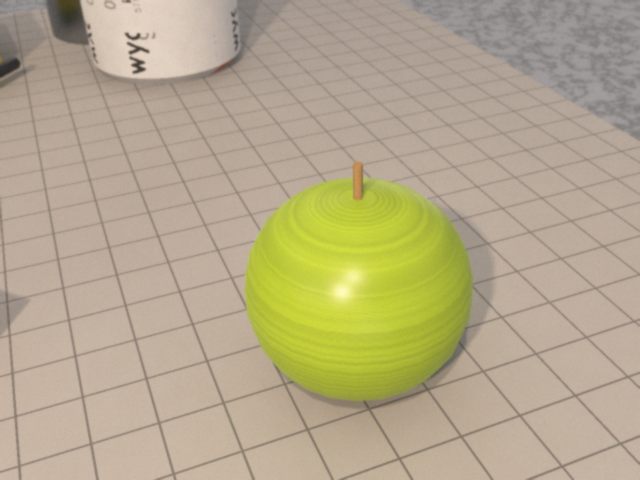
What depth does the camera see pixel (36, 26) at? (in mm) Digits only. 507
What's the depth to pixel (421, 151)? (in mm) Digits only. 339
Checking: how far is pixel (16, 258) from my camera right now? (in mm) Digits only. 277
How far from the camera would you say pixel (269, 200) is? (in mm) Digits only. 307
Which object, pixel (551, 29) or pixel (384, 182), has more distance to the camera? pixel (551, 29)
